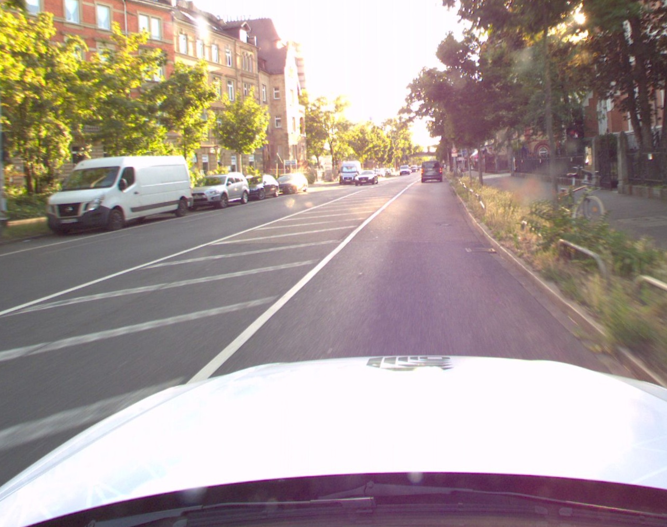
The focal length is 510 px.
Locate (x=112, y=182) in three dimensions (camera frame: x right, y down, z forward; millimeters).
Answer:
(-6934, -2666, 17276)

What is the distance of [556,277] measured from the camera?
19.7ft

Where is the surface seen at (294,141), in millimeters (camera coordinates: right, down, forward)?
(-4733, -15412, 64546)

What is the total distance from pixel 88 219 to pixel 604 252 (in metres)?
15.1

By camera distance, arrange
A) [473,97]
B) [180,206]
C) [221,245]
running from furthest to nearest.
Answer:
[180,206] → [473,97] → [221,245]

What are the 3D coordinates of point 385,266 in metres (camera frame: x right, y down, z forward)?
(0.86, 0.03, 8.00)

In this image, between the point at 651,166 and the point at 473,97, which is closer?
the point at 651,166

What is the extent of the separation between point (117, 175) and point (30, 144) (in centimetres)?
1097

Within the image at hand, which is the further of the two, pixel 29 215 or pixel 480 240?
pixel 29 215

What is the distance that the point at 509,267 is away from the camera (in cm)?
766

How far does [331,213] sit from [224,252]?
7840 mm

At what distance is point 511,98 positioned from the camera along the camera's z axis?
20.8 meters

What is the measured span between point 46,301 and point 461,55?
54.5 feet

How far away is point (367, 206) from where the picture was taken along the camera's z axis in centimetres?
1990

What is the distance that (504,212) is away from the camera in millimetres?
12692

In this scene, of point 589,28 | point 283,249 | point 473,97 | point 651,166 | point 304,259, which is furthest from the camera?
point 473,97

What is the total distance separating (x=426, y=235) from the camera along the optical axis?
1125cm

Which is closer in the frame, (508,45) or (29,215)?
(508,45)

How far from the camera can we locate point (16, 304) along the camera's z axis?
700 centimetres

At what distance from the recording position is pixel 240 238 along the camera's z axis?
12.2m

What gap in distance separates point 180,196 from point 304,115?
51.3 metres

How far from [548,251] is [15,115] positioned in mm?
26276

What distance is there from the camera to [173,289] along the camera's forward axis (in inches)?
281
